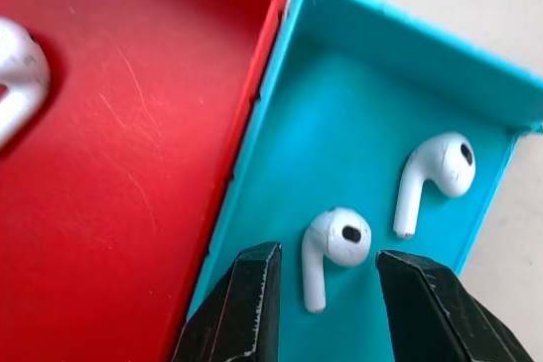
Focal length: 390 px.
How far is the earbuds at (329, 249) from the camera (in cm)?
10.5
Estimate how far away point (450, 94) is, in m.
0.104
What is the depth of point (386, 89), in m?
0.103
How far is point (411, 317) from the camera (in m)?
0.080
